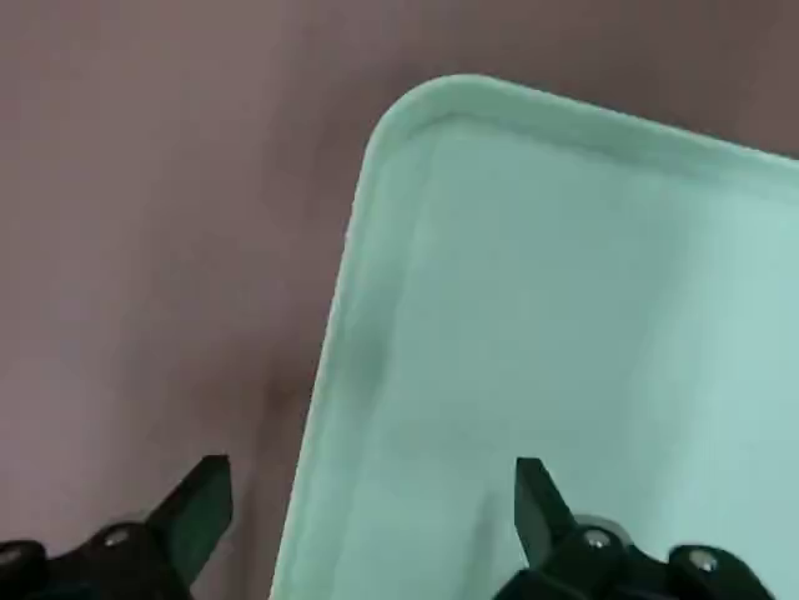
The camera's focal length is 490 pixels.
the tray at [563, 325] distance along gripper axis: 3.3cm
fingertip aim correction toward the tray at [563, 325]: 6.9cm to the right, 4.0cm up
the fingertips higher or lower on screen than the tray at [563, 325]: lower
